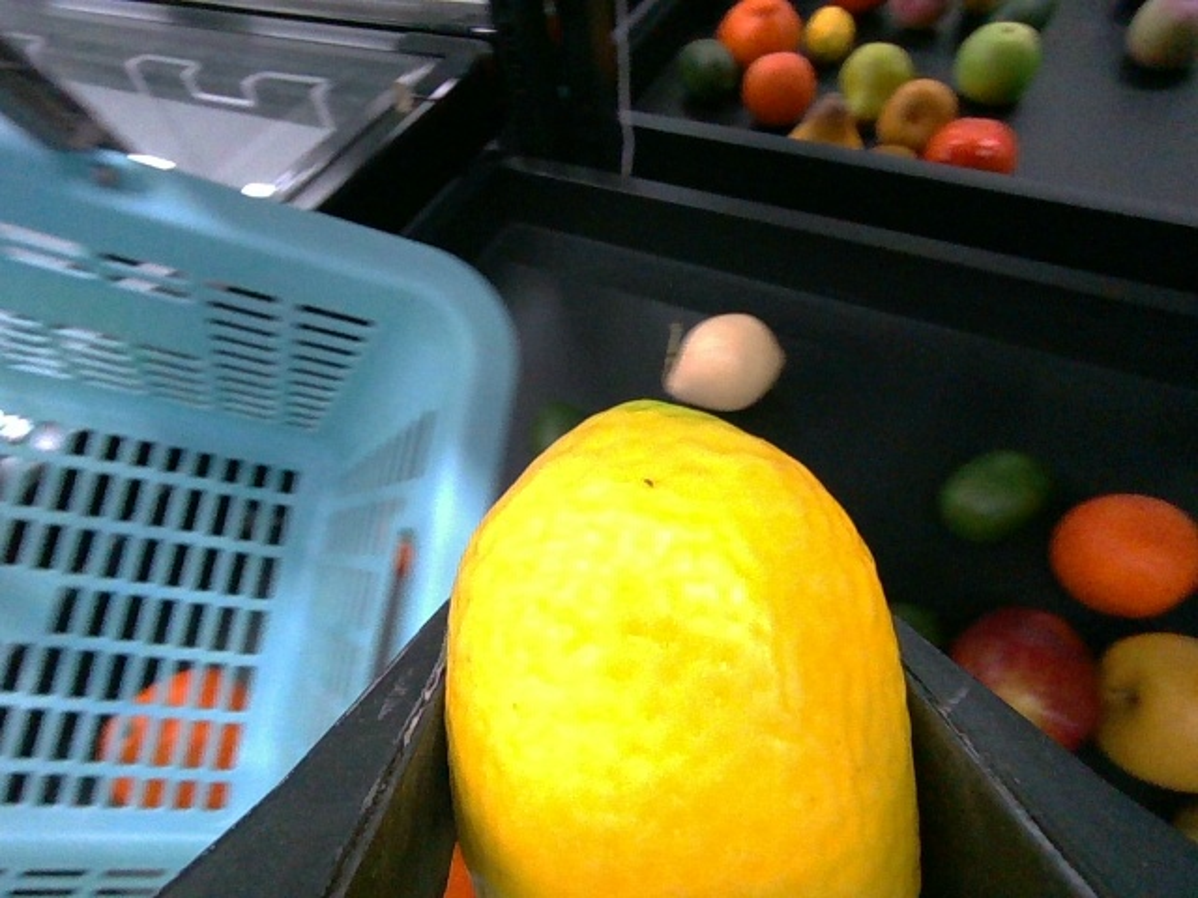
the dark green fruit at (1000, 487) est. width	58 millimeters
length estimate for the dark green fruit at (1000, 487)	81 millimeters
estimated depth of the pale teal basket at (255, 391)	350 millimeters
